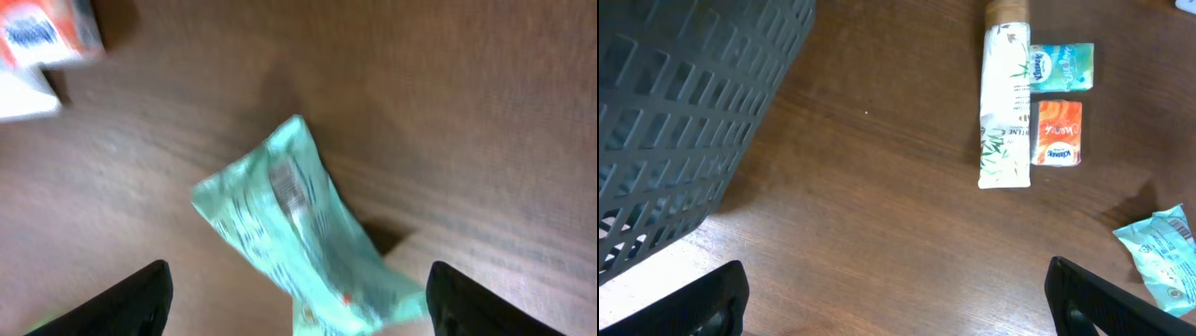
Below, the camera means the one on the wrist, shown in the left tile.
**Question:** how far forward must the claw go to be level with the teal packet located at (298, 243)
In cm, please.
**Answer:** 2.6 cm forward.

